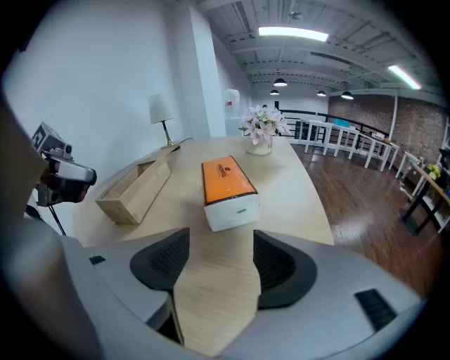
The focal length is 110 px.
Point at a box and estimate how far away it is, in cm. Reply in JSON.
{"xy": [232, 199], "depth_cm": 14.7}
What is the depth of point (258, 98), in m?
4.415
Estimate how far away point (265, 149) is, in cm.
41.9
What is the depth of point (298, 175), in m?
0.287
